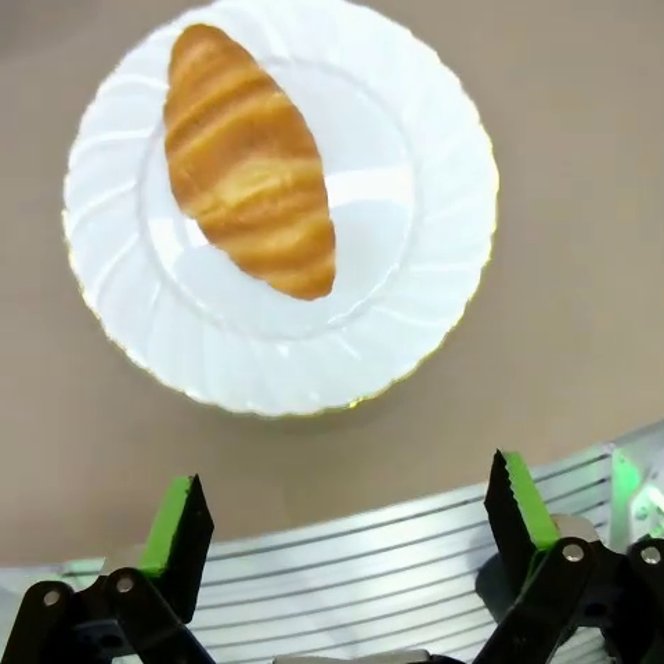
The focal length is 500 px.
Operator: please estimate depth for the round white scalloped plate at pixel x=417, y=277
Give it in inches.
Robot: about 10.1 inches
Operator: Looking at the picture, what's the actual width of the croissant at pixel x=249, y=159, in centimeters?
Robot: about 6.9 centimeters
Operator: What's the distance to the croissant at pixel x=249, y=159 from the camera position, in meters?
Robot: about 0.204 meters
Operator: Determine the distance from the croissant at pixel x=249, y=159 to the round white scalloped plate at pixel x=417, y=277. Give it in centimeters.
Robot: about 10.6 centimeters
